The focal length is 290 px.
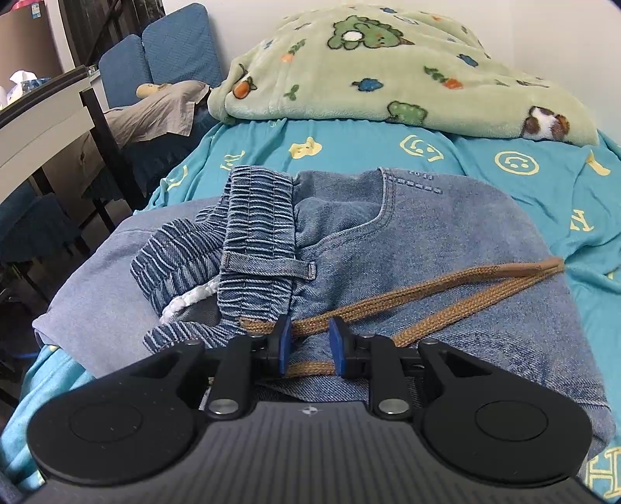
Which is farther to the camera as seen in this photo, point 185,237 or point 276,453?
point 185,237

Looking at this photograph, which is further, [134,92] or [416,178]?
[134,92]

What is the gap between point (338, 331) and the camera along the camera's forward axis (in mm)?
110

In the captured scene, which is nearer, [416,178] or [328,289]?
[328,289]

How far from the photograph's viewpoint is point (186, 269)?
16.1 cm

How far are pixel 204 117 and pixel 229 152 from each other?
0.50m

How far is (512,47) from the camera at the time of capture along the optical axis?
2.396 feet

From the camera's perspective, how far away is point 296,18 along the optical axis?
30.39 inches

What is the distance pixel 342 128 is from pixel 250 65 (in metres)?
0.42

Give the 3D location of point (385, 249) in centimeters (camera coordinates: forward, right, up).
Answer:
(17.9, 4.6, 0.3)

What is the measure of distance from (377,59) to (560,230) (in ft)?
1.54

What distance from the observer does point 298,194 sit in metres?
0.22

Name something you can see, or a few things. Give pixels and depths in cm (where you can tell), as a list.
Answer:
- teal bed sheet [349, 147]: 42.0 cm
- dark table [58, 100]
- green patterned blanket [388, 66]: 47.4 cm

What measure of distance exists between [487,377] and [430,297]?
0.252 feet

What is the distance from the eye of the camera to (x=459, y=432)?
0.04 metres

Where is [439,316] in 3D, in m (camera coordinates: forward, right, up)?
(0.125, 0.059, -0.029)

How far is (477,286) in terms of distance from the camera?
13.3 centimetres

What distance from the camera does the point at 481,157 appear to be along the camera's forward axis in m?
0.37
